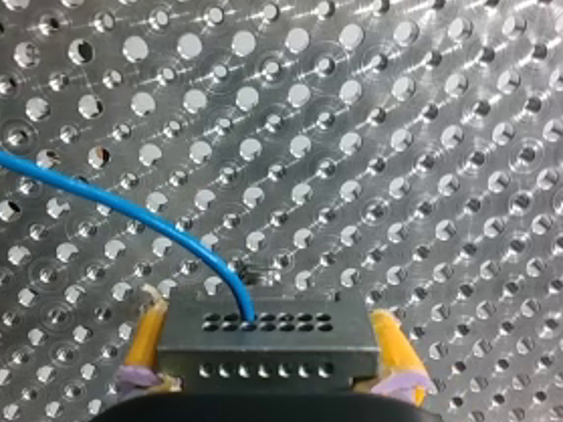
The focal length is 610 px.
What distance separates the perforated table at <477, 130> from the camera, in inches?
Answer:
Estimated at 9.6 in.
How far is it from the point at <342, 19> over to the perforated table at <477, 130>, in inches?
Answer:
Roughly 2.7 in.
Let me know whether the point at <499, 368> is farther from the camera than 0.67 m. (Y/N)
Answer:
N
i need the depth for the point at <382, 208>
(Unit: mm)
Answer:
254 mm.
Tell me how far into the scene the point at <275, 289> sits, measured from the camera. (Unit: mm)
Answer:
Around 263 mm.
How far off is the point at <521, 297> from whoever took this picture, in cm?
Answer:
Its depth is about 27.3 cm.
